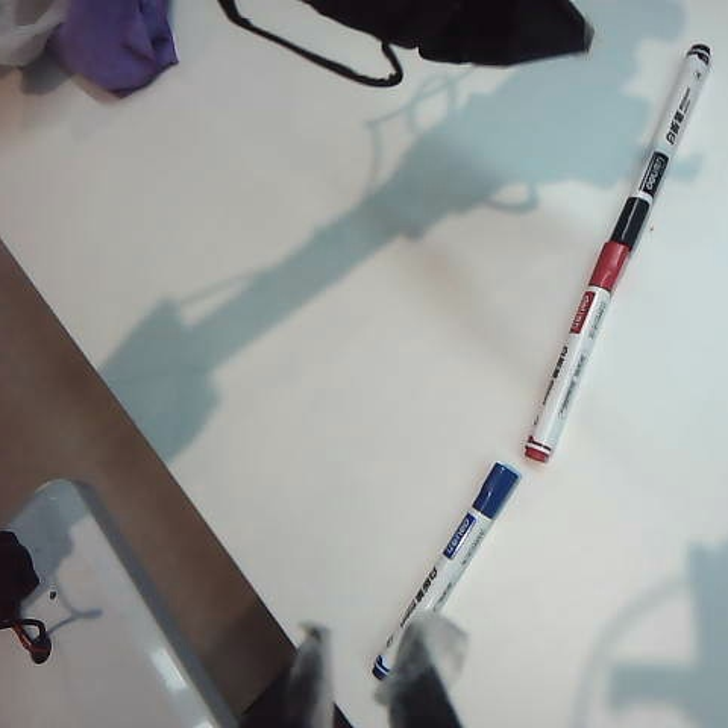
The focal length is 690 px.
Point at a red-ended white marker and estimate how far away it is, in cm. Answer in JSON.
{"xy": [590, 314], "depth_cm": 42.6}
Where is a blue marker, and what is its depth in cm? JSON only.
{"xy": [502, 478], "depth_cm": 41.6}
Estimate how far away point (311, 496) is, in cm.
46.7
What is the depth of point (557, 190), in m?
0.471
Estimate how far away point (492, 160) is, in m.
0.494
